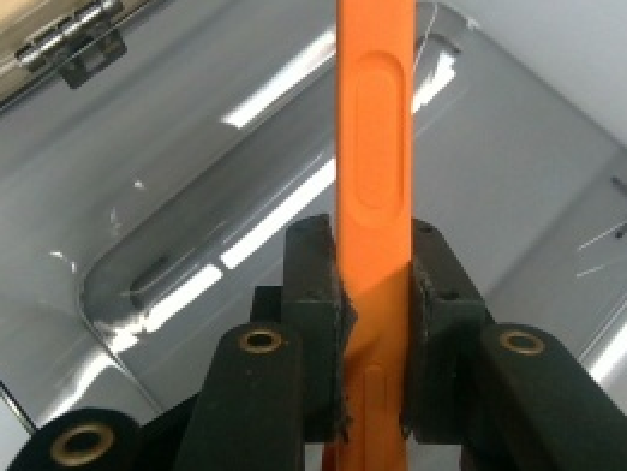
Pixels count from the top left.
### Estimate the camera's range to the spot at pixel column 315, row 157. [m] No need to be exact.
Roughly 0.23 m.

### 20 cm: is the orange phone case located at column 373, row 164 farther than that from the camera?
No.

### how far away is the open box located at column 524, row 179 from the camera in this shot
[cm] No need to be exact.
Depth: 23 cm.

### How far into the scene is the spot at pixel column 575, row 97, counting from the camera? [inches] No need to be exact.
10 in, roughly.

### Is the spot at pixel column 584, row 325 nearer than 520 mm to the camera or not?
Yes.

